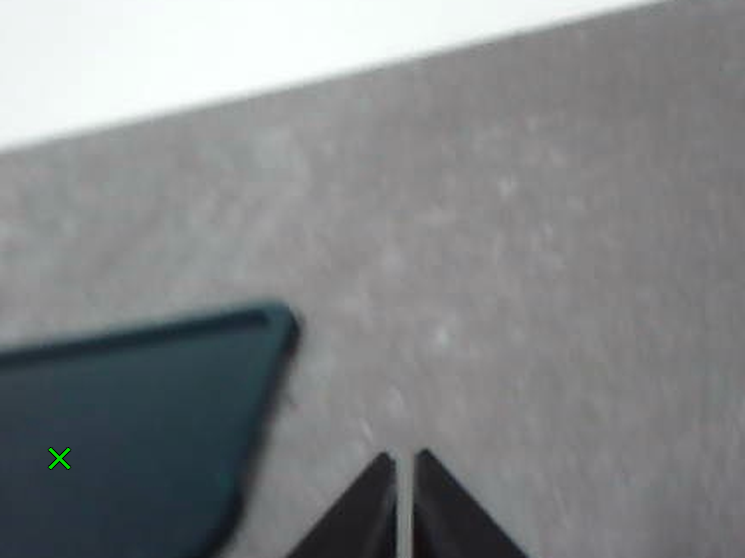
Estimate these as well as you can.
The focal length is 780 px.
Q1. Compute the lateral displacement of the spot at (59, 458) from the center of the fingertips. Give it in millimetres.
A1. It comes to 155 millimetres left.

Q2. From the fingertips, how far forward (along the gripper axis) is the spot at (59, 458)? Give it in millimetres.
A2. I'd say 200 millimetres.

